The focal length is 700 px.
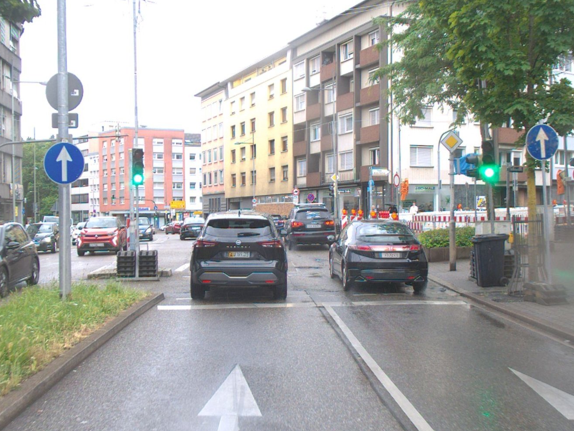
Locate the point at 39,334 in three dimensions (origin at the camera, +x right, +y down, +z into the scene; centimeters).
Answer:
(-250, 115, 699)

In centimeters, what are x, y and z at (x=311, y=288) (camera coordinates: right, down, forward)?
(53, 149, 1522)

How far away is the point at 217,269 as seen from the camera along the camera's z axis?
12.3 meters

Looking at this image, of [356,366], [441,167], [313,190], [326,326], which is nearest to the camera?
[356,366]

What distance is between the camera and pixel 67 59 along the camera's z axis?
10.5 meters

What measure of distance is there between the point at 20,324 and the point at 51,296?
200 centimetres

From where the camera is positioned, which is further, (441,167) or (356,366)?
(441,167)

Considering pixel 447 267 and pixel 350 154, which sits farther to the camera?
pixel 350 154

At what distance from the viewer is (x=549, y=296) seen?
12.2 meters

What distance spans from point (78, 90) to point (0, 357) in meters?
5.39

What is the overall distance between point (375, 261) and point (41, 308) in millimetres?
7195

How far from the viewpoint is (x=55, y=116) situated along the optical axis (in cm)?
1037

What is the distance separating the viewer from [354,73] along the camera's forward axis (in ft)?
188

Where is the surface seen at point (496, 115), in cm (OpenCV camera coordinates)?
(399, -182, 1365)

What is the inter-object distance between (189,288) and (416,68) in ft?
41.2

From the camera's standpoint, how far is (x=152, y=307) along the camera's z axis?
1172 cm

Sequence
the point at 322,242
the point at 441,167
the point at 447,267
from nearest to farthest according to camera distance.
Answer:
the point at 447,267 < the point at 322,242 < the point at 441,167

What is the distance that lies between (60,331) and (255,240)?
5096 mm

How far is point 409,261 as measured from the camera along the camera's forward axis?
14237mm

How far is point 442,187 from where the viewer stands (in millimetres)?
55723

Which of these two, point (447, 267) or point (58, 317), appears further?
point (447, 267)

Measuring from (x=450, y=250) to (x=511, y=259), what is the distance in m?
6.34

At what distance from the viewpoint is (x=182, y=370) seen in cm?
705
